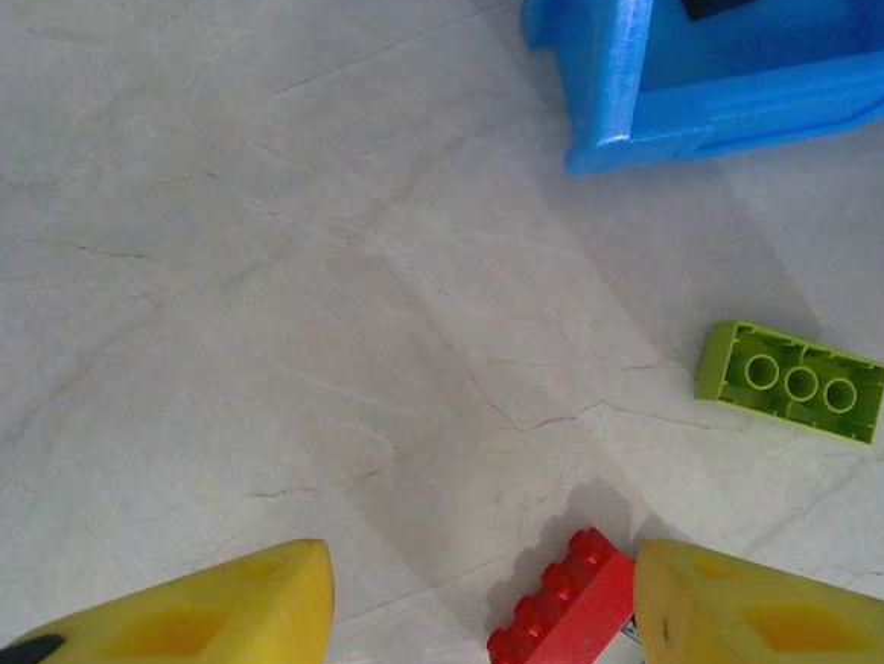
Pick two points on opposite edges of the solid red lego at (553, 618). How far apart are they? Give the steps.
True size ≈ 3.4 cm
Edges: (525, 595), (598, 655)
Size in the image = √((598 − 525)² + (655 − 595)²) = 94 px
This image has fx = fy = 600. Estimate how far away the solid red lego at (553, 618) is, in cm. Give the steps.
Depth = focal length × true size ÷ size in the image = 600 × 3.4 ÷ 94 = 21.7 cm
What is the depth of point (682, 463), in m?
0.238
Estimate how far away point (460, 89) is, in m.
0.235
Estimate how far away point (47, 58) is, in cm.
22.2
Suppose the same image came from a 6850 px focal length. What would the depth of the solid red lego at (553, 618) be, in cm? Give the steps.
Depth = focal length × true size ÷ size in the image = 6850 × 3.4 ÷ 94 = 247.8 cm
